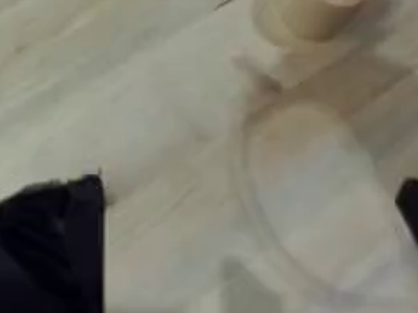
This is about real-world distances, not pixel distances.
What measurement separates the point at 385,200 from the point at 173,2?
0.230 meters

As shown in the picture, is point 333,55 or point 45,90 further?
point 333,55

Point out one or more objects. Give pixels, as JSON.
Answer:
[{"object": "clear box", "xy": [324, 207]}]

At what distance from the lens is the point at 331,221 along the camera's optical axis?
511 mm

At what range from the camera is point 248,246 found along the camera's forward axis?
1.610ft

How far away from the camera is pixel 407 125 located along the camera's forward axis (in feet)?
1.808

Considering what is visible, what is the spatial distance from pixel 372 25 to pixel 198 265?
0.843 feet

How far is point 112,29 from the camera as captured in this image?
521mm

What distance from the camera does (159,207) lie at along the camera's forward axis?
48.5cm

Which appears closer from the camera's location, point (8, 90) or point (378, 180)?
point (8, 90)

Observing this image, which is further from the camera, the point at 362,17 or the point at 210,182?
the point at 362,17

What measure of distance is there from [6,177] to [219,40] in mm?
207

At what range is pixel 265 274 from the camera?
48.7cm

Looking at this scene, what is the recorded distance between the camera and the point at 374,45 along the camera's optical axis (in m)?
0.568

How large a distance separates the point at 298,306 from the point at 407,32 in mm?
254

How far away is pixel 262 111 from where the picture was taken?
528 millimetres

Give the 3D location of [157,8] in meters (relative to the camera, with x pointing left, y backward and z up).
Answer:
(0.043, -0.535, 0.123)

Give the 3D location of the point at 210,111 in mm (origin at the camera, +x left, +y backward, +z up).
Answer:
(0, -518, 36)
